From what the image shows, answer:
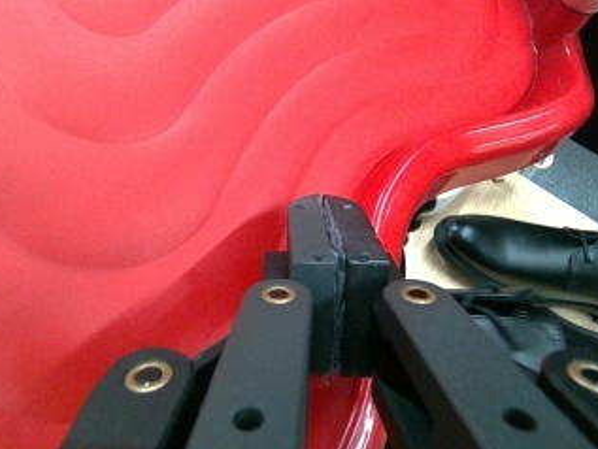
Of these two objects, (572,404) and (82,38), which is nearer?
(572,404)

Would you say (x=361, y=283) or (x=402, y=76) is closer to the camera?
(x=361, y=283)

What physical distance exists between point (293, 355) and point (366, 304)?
0.092ft

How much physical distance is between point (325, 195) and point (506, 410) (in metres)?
0.08

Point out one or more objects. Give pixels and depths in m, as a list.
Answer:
- lid (116, 187): 0.093 m

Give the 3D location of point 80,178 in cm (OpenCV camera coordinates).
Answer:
(-4.9, -1.0, 9.0)

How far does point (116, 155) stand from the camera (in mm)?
94

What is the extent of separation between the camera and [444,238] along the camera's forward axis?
18.32 inches

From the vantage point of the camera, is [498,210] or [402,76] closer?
[402,76]

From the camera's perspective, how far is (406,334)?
65mm

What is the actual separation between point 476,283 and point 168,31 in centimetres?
44.6

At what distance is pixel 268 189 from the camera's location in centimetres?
11.3

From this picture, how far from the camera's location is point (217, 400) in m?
0.05

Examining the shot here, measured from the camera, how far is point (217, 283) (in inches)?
4.22

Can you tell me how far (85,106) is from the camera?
0.299ft

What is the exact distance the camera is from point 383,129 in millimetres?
137

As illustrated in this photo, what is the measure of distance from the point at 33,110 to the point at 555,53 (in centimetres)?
20.0

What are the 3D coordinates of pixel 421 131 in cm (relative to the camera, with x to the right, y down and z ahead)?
(4.2, -3.2, 14.4)
